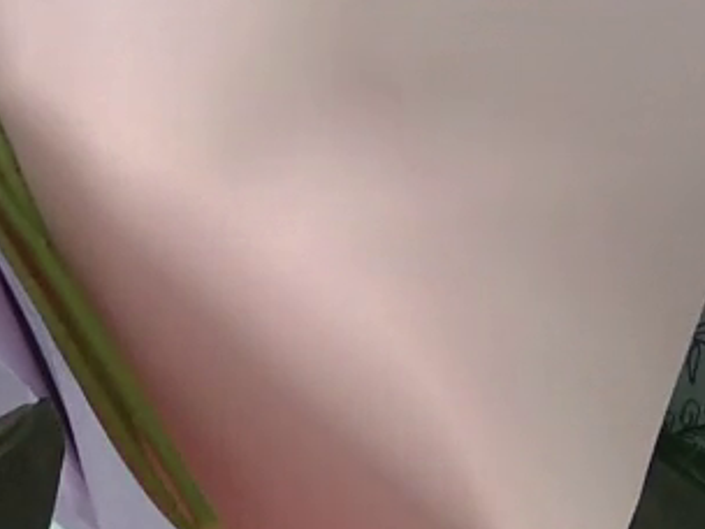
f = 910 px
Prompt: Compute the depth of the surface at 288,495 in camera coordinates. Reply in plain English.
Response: The surface at 288,495 appears at a camera distance of 7.6 inches.

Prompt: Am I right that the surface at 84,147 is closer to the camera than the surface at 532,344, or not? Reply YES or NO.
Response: NO

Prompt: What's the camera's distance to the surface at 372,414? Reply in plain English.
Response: Along the camera's viewing axis, the surface at 372,414 is 6.6 inches out.

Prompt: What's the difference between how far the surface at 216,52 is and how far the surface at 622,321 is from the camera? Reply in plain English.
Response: The depth of the surface at 216,52 exceeds that of the surface at 622,321 by 1.4 inches.

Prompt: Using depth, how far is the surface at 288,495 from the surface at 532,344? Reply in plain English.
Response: The surface at 532,344 lies at a distance from the surface at 288,495 of about 3.0 inches.

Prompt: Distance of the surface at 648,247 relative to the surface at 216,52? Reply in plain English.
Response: Going straight from the surface at 216,52 to the surface at 648,247 covers 3.3 inches.

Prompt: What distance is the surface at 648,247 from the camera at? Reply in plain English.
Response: The camera sees the surface at 648,247 at a depth of 5.0 inches.

